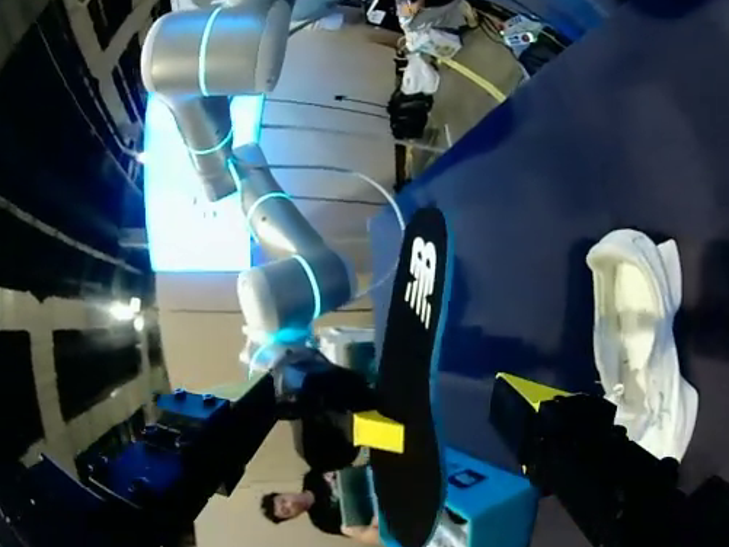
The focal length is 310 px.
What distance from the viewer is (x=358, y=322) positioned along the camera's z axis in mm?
2264

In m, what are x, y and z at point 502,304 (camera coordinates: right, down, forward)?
(0.226, 0.053, 0.470)

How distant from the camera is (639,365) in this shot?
0.210 metres

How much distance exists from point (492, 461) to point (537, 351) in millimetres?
242

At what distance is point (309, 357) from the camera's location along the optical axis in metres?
0.363

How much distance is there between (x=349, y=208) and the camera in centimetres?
228.9

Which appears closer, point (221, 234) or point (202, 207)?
point (202, 207)

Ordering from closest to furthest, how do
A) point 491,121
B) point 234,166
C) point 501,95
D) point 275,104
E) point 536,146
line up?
point 536,146, point 491,121, point 234,166, point 501,95, point 275,104

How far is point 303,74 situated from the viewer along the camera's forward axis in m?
2.150

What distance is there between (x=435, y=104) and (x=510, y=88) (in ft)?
2.686

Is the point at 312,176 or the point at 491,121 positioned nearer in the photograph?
the point at 491,121

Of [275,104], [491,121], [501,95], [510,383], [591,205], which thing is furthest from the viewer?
[275,104]

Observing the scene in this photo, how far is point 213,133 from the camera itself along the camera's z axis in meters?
0.427

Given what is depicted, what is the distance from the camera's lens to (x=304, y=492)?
1468mm

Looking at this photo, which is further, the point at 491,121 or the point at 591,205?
the point at 491,121

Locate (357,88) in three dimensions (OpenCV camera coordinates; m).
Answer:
(-0.087, -1.583, 2.299)

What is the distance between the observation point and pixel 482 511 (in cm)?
30.9

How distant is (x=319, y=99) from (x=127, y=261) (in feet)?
14.532

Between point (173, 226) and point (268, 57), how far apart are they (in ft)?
4.988

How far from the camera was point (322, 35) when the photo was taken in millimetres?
2179

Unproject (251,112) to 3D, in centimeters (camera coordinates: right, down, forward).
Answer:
(-59.3, -80.7, 134.1)

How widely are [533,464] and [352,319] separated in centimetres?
220.6

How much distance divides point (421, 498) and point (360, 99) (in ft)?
8.824
